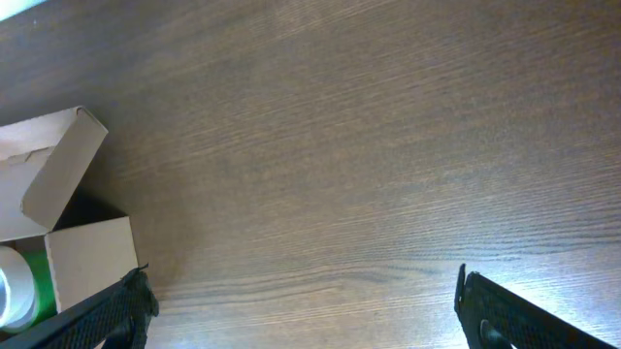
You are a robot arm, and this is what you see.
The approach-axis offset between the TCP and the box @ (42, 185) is 183mm.
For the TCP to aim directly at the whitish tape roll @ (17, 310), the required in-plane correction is 319mm left and 209mm down.
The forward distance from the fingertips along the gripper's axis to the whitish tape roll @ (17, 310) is 176mm.
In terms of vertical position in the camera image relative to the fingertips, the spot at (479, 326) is further down.
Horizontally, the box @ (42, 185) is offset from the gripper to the left.
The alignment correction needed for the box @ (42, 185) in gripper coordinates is 246mm left and 59mm down.
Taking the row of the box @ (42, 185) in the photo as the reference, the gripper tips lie below it.
